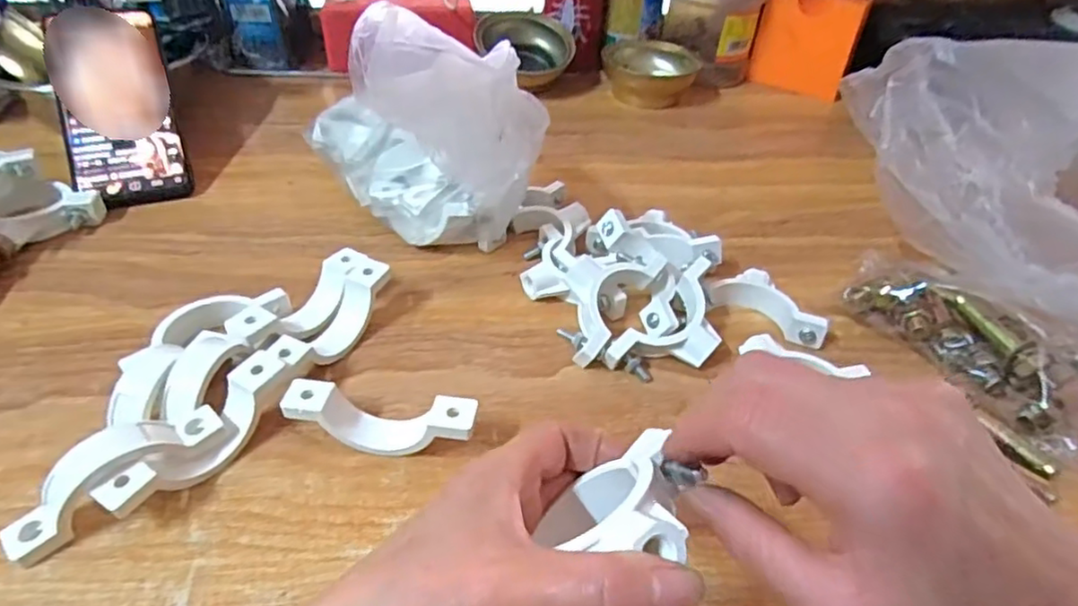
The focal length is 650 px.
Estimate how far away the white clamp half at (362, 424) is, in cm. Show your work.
Edge pixels: (279, 407), (472, 431)
True span across the line of sight ≈ 9.3 cm
Apparent span = √((472 − 279)² + (431 − 407)²) = 194 px
Depth = focal length × true span / apparent span = 650 × 9.3 / 194 = 31.2 cm
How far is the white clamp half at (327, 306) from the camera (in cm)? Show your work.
Edge pixels: (387, 264), (314, 360)
True span across the line of sight ≈ 6.7 cm
Apparent span = √((387 − 314)² + (360 − 264)²) = 121 px
Depth = focal length × true span / apparent span = 650 × 6.7 / 121 = 36.0 cm
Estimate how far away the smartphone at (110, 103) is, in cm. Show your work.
Edge pixels: (88, 6), (134, 205)
True span across the line of sight ≈ 15.1 cm
Apparent span = √((134 − 88)² + (205 − 6)²) = 204 px
Depth = focal length × true span / apparent span = 650 × 15.1 / 204 = 48.1 cm
